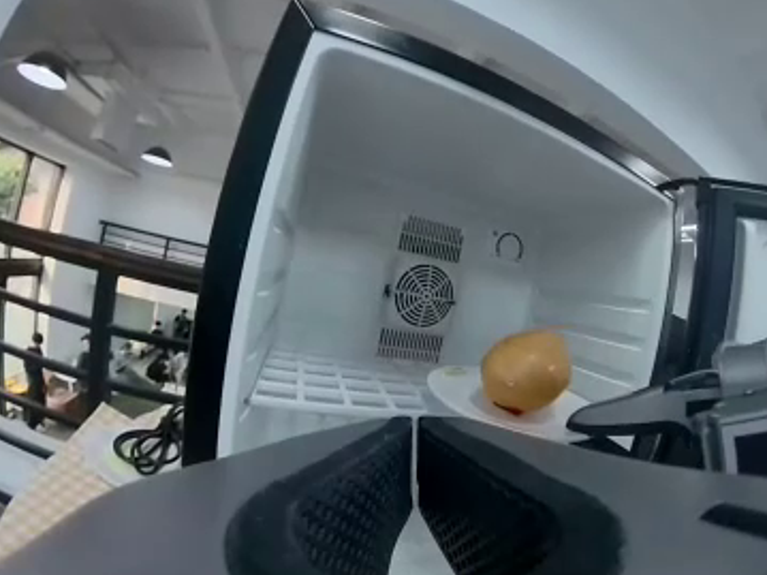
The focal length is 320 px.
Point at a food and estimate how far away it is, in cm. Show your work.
Location: (526, 373)
Endpoints: (518, 333), (534, 411)
Size in pixels = √((534 − 518)² + (411 − 333)²) = 80 px
True size ≈ 6.4 cm
Distance from the camera = focal length × true size / size in pixels = 320 × 6.4 / 80 = 25.6 cm
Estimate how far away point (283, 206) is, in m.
0.214
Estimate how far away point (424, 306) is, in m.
0.426
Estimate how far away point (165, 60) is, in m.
2.783
